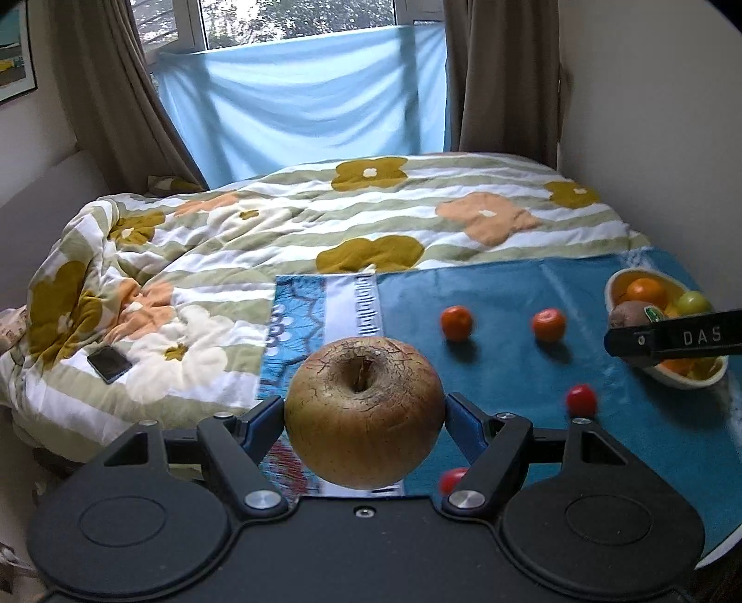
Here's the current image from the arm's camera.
Does the wrinkled yellow-brown apple at (363, 410) fit in 0.04 metres of space side to side? Reply YES or NO. Answer: NO.
Could you check which is nearer to the camera, the wrinkled yellow-brown apple at (363, 410) or the flowered quilt at (288, 223)? Answer: The wrinkled yellow-brown apple.
Measure the straight-line distance from the flowered quilt at (288, 223) to the phone at (109, 362). Answer: 0.629 metres.
